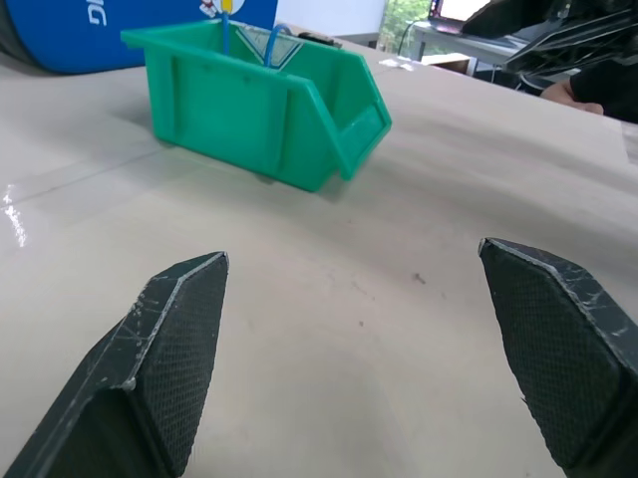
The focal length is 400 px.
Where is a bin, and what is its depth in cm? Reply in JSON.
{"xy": [297, 121], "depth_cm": 24.9}
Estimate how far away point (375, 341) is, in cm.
18.2
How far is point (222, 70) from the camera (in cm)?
24.7
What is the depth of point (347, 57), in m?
0.314
